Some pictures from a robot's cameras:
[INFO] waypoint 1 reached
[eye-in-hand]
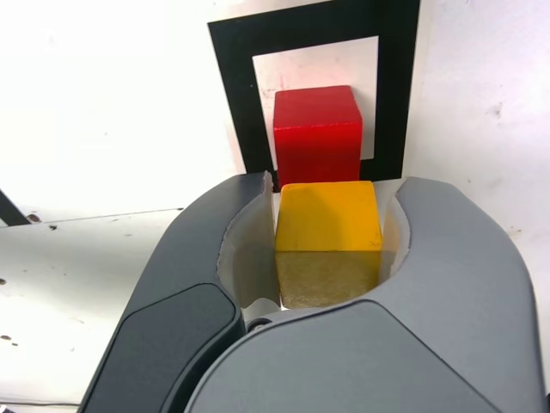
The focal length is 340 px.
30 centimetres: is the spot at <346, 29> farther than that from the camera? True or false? false
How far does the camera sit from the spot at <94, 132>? ~19.5 centimetres
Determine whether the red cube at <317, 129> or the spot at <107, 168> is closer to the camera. the red cube at <317, 129>
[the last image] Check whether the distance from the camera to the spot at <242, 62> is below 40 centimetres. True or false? true
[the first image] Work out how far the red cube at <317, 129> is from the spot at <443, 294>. ~9.5 centimetres
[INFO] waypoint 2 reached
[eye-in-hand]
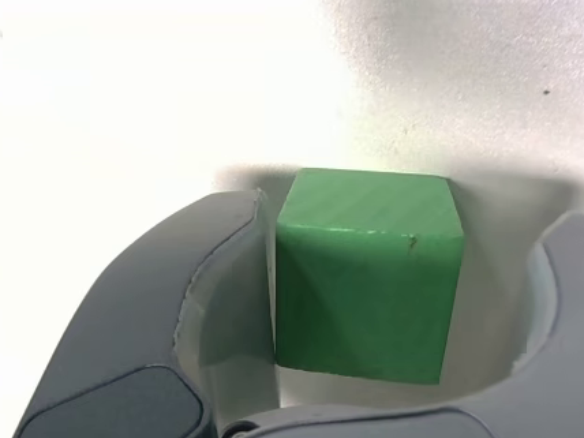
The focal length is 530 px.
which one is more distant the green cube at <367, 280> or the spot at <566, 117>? the spot at <566, 117>
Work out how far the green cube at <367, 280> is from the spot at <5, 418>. ~18.8 centimetres
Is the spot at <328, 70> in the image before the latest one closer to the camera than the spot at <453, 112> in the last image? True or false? false
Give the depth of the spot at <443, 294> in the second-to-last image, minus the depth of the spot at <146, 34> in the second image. -8.2 centimetres
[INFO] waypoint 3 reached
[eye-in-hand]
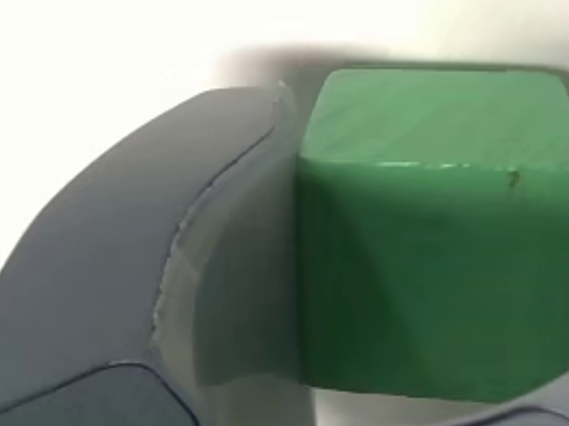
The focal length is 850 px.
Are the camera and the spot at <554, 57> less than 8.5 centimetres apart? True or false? false
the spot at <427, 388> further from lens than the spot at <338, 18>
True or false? false
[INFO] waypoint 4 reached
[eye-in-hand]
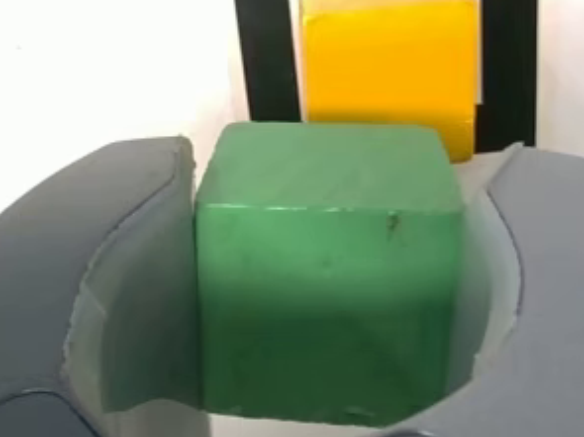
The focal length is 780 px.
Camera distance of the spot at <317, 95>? ~18.2 centimetres
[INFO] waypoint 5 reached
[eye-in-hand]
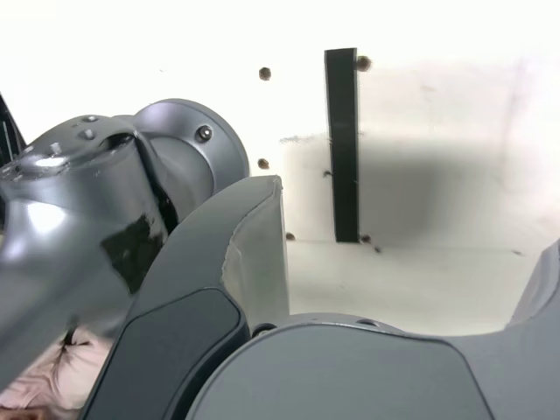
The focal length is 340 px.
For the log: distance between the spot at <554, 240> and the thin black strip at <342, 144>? ~16.7 centimetres
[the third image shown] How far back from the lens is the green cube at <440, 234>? ~11.4 centimetres
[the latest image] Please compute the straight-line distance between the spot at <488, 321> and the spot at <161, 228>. ~28.3 centimetres
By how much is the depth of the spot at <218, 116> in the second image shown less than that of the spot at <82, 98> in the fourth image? 11.8 centimetres
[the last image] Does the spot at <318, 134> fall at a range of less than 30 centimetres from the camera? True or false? true
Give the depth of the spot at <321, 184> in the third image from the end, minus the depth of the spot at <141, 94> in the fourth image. -15.5 centimetres
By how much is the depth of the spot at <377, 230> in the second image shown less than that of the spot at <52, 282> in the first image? 18.4 centimetres
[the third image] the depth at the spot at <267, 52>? ~16.0 centimetres
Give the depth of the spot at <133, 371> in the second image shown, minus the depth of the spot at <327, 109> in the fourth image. -11.0 centimetres
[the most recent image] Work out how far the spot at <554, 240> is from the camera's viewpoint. ~24.3 centimetres
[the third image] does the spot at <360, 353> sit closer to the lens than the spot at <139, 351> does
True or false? false
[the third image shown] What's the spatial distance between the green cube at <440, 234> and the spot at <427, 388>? ~2.5 centimetres
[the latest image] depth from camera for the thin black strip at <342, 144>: ~24.3 centimetres
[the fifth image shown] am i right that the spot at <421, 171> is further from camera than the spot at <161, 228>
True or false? true
